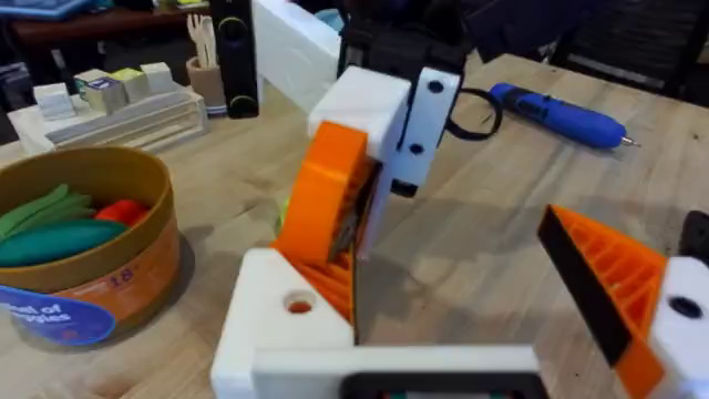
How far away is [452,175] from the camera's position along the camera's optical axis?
50.7 cm

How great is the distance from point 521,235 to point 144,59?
3.184 m

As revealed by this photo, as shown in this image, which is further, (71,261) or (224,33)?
(224,33)

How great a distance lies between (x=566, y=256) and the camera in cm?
14.6

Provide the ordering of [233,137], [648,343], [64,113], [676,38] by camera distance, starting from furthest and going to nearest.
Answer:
1. [676,38]
2. [233,137]
3. [64,113]
4. [648,343]

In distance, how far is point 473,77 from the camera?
77.5cm

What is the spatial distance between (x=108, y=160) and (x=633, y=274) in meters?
0.366

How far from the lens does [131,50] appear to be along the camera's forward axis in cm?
300.6

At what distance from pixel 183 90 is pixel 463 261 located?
41.2 centimetres

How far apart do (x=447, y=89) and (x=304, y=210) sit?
0.107 m

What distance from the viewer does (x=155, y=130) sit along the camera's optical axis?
1.674 ft

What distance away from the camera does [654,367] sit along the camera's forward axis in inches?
3.93

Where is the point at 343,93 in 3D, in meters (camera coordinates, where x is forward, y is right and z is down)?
(0.176, -0.003, -0.048)

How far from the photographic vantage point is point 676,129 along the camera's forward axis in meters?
0.650

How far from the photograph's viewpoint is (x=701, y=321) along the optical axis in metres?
0.103

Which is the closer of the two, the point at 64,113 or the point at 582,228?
the point at 582,228

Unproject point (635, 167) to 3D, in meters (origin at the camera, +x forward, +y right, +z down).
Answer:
(0.548, 0.386, -0.048)

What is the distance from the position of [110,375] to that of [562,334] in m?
0.350

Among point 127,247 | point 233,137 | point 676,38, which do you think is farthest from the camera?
point 676,38

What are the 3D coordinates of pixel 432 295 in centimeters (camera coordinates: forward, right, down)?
(35.9, 7.2, 8.2)

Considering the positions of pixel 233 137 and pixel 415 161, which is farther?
pixel 233 137

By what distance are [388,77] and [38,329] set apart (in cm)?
28.5

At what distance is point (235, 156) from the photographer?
51.1 centimetres
